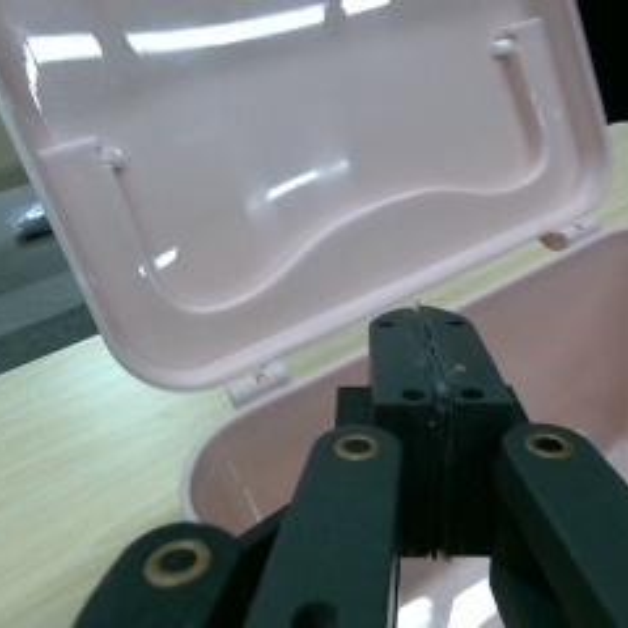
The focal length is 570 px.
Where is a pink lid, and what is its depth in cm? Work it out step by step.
Position in the image: (291, 153)
Opposite edges: (40, 194), (600, 194)
Apparent size = 600 - 40 = 560 px
True size ≈ 20.7 cm
Depth = focal length × true size / apparent size = 570 × 20.7 / 560 = 21.1 cm
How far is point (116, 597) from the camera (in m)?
0.050
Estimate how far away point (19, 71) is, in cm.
15.9
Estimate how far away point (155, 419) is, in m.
0.342
